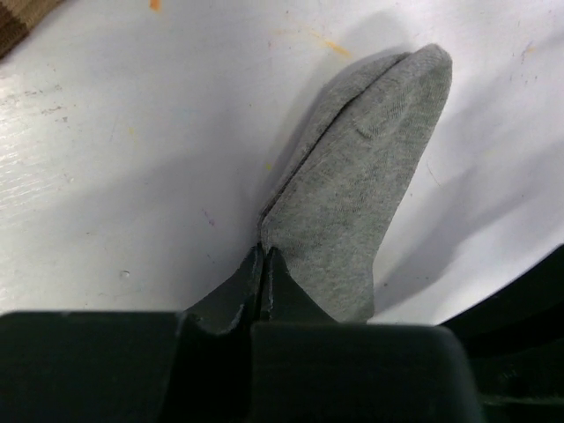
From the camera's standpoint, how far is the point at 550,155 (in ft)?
0.845

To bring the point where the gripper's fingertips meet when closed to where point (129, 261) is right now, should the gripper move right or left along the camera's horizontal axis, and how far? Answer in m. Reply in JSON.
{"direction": "left", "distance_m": 0.050}

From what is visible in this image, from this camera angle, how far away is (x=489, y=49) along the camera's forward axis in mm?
185

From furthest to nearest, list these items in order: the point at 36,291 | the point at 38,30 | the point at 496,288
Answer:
the point at 496,288, the point at 36,291, the point at 38,30

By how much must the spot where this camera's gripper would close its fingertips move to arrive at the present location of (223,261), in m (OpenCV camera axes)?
(-0.018, 0.002, -0.004)

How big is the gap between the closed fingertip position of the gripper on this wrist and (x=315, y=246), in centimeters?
2.6

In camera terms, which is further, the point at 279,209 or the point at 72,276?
the point at 279,209

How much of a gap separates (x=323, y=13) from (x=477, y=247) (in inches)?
7.82

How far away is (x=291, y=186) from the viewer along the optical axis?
0.142 meters

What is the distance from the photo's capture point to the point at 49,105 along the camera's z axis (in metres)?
0.099

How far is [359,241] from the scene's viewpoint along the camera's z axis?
17.4cm

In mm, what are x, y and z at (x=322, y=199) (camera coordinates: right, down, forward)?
(18, -6, 150)

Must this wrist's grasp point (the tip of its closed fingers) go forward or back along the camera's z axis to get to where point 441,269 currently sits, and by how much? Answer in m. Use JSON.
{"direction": "forward", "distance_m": 0.084}

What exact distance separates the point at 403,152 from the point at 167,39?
111mm

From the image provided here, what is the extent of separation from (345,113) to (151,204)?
84 mm

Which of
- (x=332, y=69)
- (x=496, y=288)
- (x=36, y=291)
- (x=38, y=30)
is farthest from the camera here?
(x=496, y=288)

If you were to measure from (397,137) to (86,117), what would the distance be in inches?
4.85

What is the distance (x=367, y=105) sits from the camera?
140 mm

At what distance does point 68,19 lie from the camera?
0.311 feet

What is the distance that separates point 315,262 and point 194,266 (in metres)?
0.058

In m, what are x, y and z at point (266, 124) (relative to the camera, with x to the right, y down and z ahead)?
(-0.006, -0.035, 0.135)

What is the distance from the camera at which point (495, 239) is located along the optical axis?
0.258 m

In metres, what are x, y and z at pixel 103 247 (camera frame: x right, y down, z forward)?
(-0.062, 0.012, 0.119)

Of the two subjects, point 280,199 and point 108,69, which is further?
point 280,199

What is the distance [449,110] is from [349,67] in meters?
0.075

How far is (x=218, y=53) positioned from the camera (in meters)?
0.117

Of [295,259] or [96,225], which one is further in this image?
[295,259]
